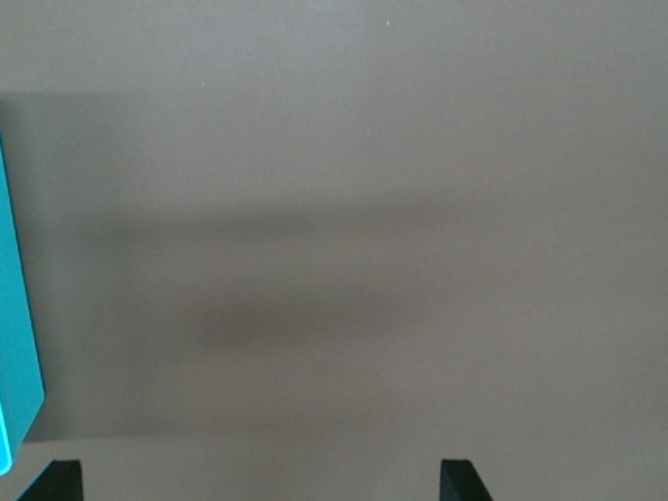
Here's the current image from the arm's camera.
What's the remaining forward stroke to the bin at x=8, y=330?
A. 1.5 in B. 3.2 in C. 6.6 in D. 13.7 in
D
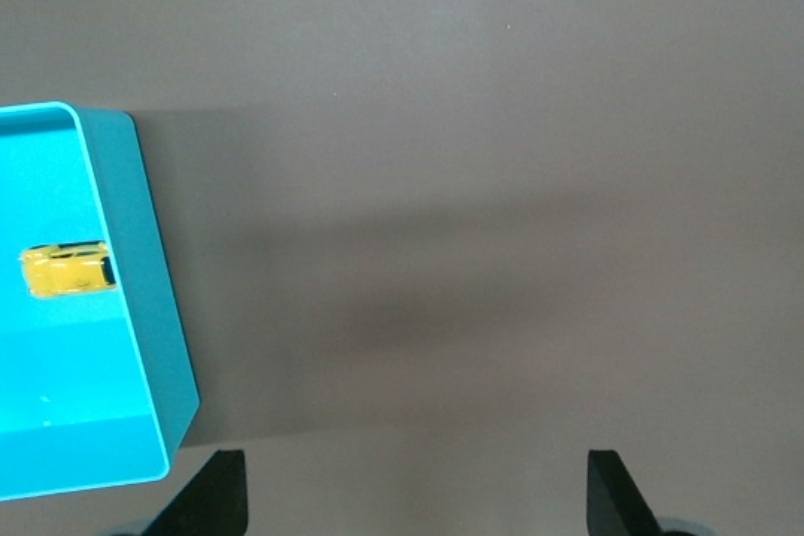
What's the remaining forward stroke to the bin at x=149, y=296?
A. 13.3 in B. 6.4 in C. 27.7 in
A
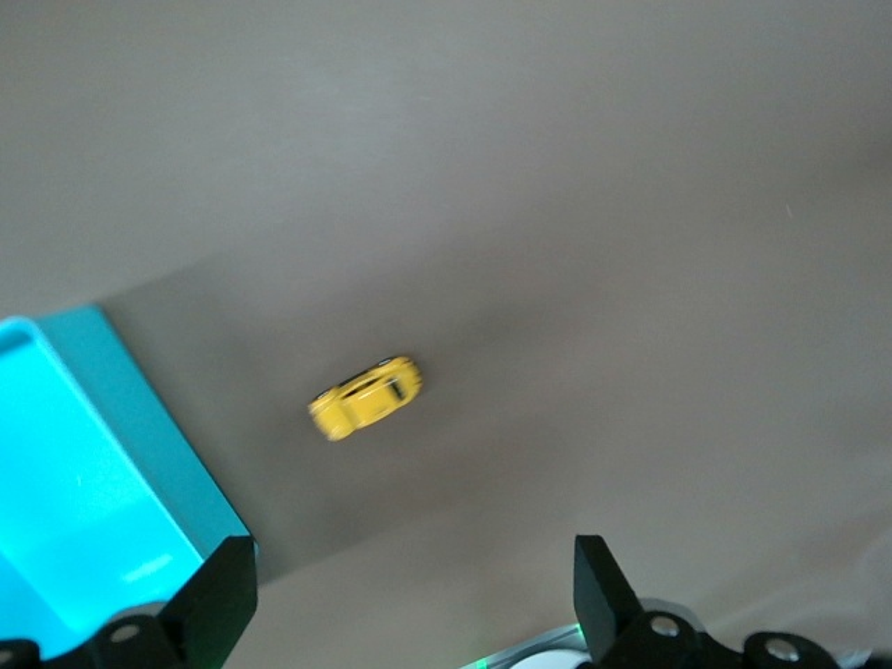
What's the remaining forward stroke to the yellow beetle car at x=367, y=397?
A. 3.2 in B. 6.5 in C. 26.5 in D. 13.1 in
D
